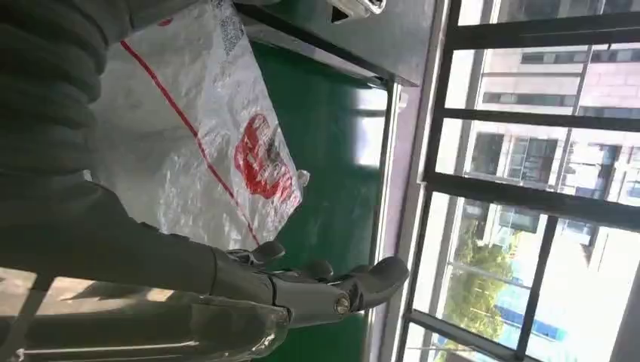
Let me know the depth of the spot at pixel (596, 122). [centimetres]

197.9 cm

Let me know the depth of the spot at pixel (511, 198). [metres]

2.279 m

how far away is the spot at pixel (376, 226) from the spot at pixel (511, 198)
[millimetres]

1952 mm

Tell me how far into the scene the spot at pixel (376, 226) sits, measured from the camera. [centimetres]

74.7 cm

